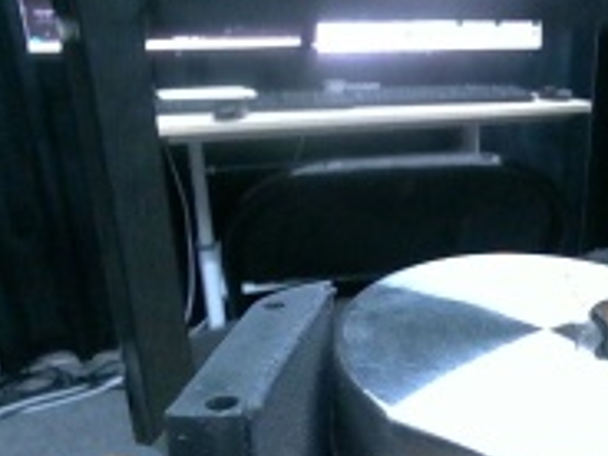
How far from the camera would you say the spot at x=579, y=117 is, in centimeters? 197 cm.
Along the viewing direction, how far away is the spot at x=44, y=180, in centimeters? 226 cm.
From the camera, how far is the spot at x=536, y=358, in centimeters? 8 cm from the camera.
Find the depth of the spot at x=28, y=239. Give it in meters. 2.30 m or so.
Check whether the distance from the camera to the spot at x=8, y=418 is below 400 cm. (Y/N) Y
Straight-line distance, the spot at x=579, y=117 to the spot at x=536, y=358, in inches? Approximately 81 in.
